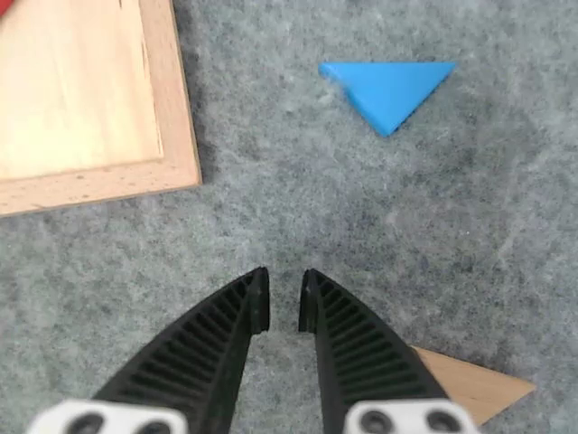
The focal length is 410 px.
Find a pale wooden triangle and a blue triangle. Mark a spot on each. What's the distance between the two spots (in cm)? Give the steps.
Pale wooden triangle: pixel (473, 383), depth ≈ 14.9 cm
Blue triangle: pixel (388, 88), depth ≈ 14.4 cm
Gap in the image plane ≈ 11.1 cm
Depth gap = 14.9 - 14.4 = 0.5 cm
Distance = √(gap in the image plane² + depth gap²) = √(11.1² + 0.5²) = 11.1 cm
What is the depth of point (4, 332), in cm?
13.4
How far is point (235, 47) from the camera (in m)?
0.144
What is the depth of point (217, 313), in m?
0.106
